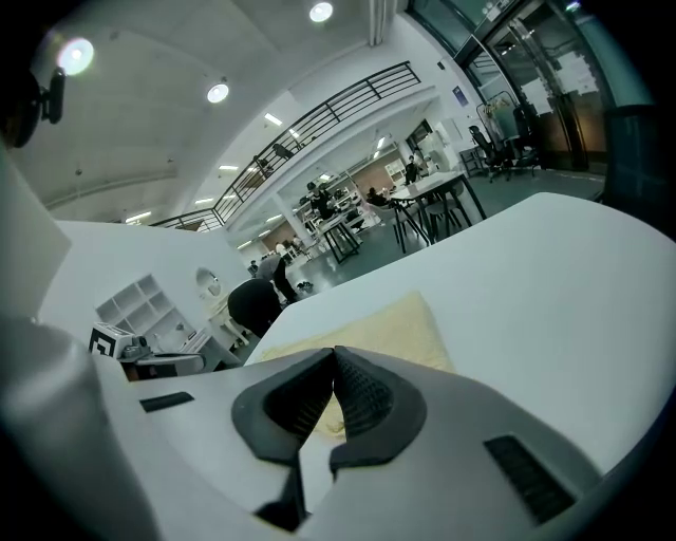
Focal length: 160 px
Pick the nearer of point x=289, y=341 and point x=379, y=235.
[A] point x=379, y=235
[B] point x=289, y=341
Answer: B
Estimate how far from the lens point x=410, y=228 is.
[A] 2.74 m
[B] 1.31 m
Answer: A
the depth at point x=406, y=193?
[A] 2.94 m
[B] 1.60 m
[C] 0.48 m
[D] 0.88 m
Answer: B
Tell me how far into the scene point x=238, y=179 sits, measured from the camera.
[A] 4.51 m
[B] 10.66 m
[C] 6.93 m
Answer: A
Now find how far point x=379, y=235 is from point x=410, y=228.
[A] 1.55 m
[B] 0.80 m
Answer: B
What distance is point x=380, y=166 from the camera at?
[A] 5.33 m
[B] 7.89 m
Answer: A
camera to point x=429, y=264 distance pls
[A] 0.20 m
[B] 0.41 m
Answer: B
